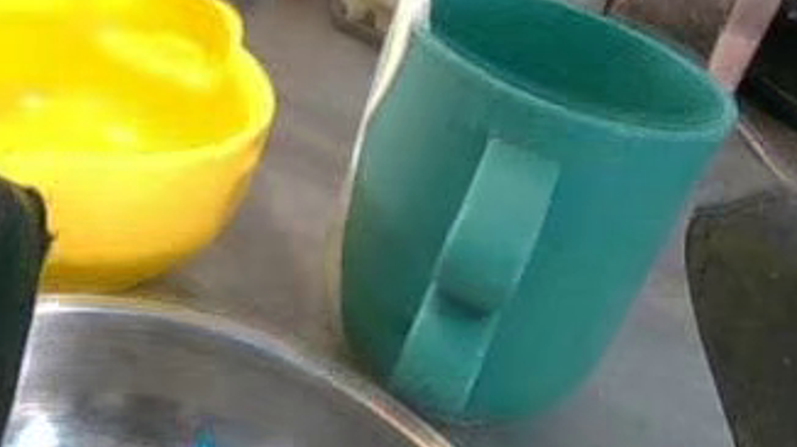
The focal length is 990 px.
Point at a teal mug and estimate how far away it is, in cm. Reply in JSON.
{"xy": [541, 142], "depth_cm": 20.3}
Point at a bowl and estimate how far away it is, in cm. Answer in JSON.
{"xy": [116, 96], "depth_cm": 29.1}
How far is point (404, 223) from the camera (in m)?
0.227
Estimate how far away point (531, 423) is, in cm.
25.5
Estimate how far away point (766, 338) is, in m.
0.084
